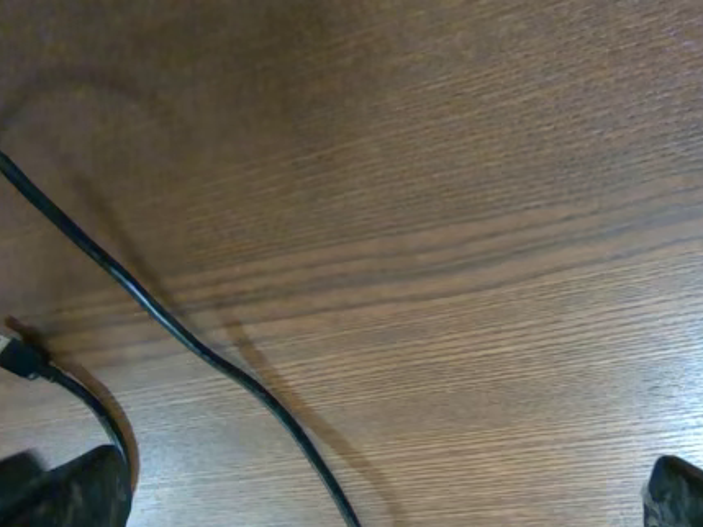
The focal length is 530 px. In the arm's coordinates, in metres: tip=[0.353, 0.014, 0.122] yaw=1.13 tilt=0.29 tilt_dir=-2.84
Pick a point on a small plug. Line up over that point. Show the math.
Small plug: pixel (5, 351)
Going straight down, the gripper lands at: (456, 308)
Gap right in the picture ~ -0.225 m
Gap up in the picture ~ -0.032 m
Picture right, in the arm's axes = (cos(yaw), sin(yaw)) = (cos(1.13), sin(1.13)) = (0.427, 0.904)
Picture up, in the arm's axes = (-sin(yaw), cos(yaw)) = (-0.904, 0.427)
Move = gap right * picture right + gap up * picture up = -0.225 * (0.427, 0.904) + (-0.032) * (-0.904, 0.427) = (-0.067, -0.217) m
New position = tip + move = (0.353, 0.014) + (-0.067, -0.217) = (0.286, -0.203) m
Length of the move = sqrt((-0.067)**2 + (-0.217)**2) = 0.227 m
Lined up before moving (within 0.02 m)? 0.227 >= 0.02, so no
